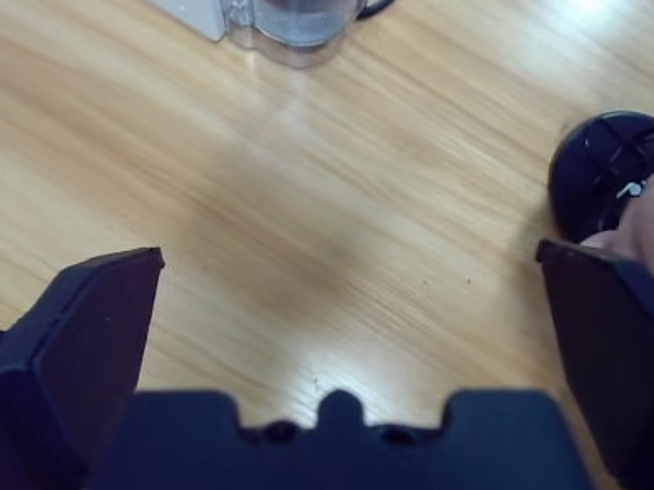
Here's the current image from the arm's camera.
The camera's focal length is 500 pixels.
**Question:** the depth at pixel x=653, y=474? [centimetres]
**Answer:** 7.8 cm.

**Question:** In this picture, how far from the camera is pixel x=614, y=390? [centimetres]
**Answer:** 8.5 cm.

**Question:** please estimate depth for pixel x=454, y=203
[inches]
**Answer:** 12.8 in.

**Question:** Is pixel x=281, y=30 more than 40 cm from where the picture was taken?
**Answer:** No.

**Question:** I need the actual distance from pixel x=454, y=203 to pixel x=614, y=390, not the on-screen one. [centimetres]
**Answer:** 24.9 cm.

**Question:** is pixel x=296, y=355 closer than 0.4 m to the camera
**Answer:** Yes.

